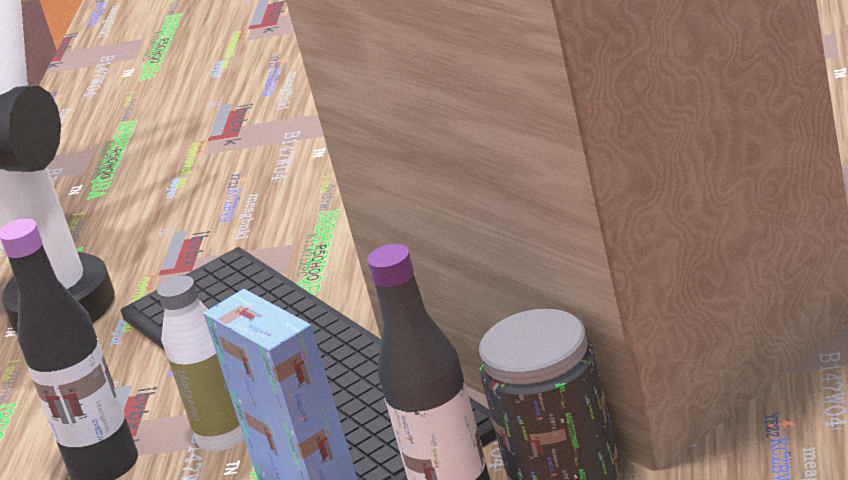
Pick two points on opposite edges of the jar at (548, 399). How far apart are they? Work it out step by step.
Actual span ≈ 8.4 cm
Opposite edges: (490, 413), (602, 388)
Span in pixels = √((602 − 490)² + (413 − 388)²) = 115 px
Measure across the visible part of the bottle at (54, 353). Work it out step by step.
Actual span ≈ 5.9 cm
Opposite edges: (27, 364), (97, 338)
Span in pixels = √((97 − 27)² + (364 − 338)²) = 75 px
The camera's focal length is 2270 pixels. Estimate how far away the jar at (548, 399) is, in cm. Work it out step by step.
Distance from the camera = focal length × actual span / span in pixels = 2270 × 8.4 / 115 = 165.8 cm
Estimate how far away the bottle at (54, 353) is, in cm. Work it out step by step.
Distance from the camera = focal length × actual span / span in pixels = 2270 × 5.9 / 75 = 178.6 cm
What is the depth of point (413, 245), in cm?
181.8
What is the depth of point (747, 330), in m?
1.738
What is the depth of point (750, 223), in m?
1.708
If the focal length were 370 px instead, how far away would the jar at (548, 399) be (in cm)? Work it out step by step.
Distance from the camera = focal length × actual span / span in pixels = 370 × 8.4 / 115 = 27.0 cm
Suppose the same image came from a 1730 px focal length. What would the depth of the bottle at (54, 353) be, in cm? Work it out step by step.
Distance from the camera = focal length × actual span / span in pixels = 1730 × 5.9 / 75 = 136.1 cm
